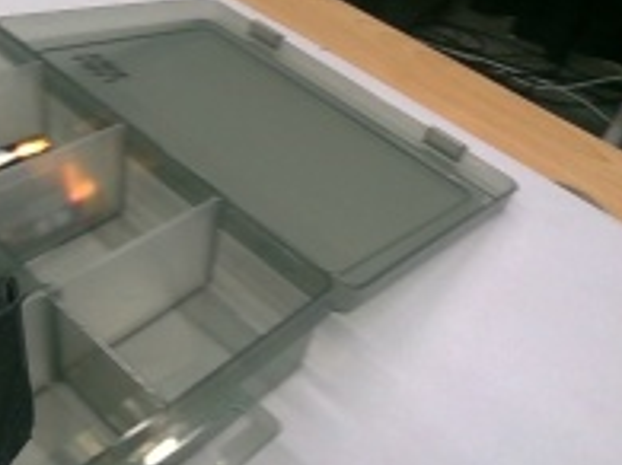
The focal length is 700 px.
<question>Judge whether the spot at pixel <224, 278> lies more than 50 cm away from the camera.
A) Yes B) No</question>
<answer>B</answer>
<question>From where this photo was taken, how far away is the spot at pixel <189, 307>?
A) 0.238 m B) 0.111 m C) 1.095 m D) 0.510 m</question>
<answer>A</answer>
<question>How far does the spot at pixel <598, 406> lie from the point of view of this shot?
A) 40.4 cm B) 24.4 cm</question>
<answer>B</answer>
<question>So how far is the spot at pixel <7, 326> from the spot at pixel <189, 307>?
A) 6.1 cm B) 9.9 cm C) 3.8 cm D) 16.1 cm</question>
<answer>D</answer>
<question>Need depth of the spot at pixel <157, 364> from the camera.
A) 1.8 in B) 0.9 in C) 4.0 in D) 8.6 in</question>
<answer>D</answer>
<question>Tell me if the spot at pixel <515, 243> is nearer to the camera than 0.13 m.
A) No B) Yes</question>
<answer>A</answer>
